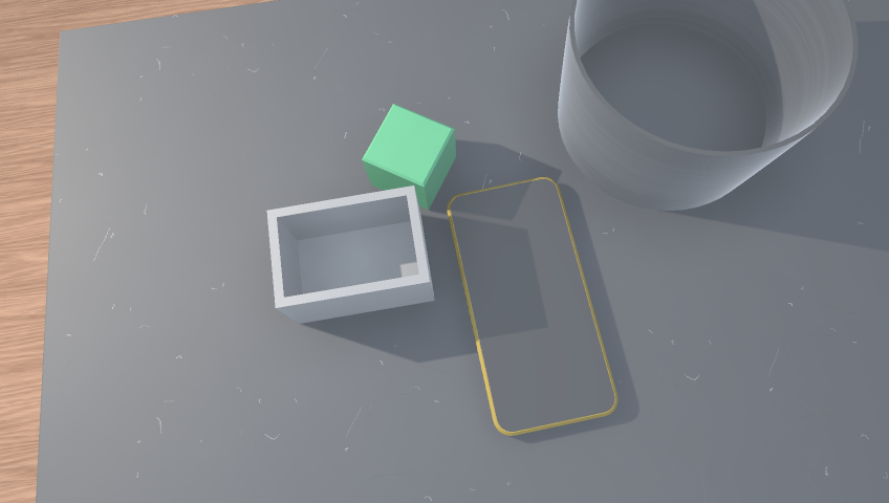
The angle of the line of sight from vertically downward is 17°.
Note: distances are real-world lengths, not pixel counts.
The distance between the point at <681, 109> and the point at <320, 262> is 238 millimetres.
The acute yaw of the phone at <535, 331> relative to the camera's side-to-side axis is 78°.
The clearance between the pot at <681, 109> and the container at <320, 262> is 95 millimetres.
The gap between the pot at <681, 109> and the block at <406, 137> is 64 millimetres.
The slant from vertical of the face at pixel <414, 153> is 90°.
